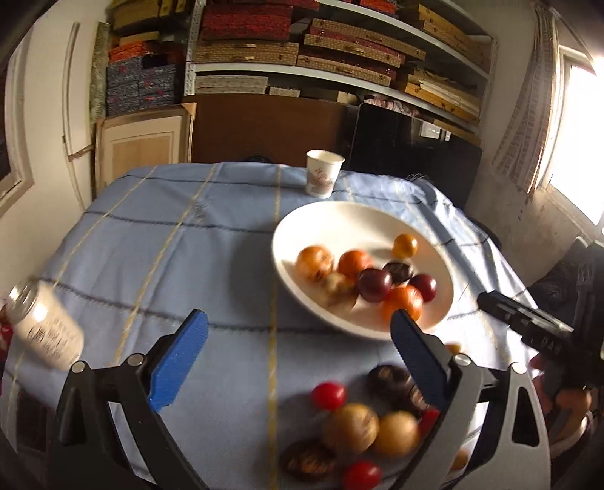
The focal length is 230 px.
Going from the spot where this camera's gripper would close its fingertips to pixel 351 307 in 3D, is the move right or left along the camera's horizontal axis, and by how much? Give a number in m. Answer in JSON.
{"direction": "right", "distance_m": 0.055}

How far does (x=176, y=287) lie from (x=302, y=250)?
0.156m

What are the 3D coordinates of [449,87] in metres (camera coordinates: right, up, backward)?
(0.960, 1.025, -0.969)

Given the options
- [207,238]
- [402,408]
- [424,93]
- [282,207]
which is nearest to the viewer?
[402,408]

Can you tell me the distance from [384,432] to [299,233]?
0.265 metres

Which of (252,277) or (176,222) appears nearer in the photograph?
(252,277)

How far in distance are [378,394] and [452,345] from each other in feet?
0.342

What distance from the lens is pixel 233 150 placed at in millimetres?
1138

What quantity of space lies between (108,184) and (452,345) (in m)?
1.586

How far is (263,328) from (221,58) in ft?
4.131

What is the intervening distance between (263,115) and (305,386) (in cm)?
121.6

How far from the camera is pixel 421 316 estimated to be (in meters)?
0.245

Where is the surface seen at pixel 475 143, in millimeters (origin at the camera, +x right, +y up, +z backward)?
(1248, 749, -1163)

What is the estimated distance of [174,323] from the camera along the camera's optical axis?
0.207 m

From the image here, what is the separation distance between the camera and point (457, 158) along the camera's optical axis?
3.829 ft

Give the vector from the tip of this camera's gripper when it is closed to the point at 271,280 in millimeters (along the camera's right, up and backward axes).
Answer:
(-33, -3, -146)

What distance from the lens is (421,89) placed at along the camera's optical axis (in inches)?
37.84

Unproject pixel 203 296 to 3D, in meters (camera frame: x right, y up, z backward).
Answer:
(-0.107, -0.054, -0.241)

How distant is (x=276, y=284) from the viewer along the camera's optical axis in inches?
10.74

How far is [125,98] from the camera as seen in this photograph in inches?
34.58

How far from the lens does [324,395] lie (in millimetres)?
159

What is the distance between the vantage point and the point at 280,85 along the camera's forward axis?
1.061 m

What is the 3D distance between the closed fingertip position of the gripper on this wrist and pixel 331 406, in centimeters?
10.0

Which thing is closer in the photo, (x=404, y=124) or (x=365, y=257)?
(x=365, y=257)

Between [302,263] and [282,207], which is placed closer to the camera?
[302,263]

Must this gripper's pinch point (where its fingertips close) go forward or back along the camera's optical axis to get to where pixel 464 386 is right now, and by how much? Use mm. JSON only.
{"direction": "back", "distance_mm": 81}

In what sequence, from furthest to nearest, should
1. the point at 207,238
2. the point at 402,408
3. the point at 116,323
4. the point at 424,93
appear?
1. the point at 424,93
2. the point at 207,238
3. the point at 116,323
4. the point at 402,408
